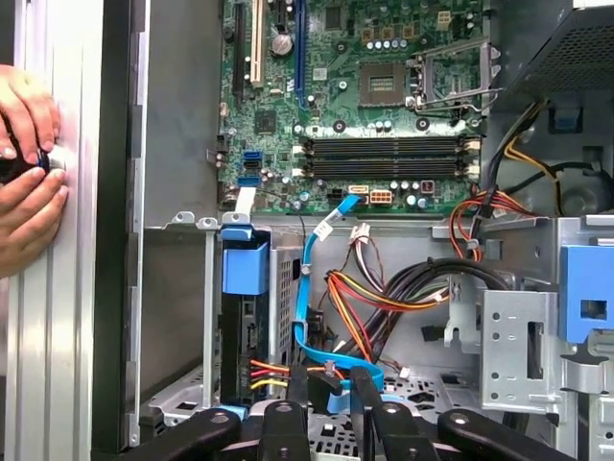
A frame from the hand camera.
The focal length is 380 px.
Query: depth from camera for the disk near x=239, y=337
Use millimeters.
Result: Close to 226 millimeters.
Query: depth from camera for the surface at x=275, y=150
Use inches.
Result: It's about 14.4 inches away.
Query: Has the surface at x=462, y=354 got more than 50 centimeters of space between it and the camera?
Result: No
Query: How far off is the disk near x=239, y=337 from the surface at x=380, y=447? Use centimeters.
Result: Roughly 14.8 centimeters.
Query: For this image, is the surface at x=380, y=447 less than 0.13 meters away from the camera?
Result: Yes
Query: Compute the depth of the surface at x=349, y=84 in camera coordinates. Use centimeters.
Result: The camera is 35.3 centimeters from the surface at x=349, y=84.
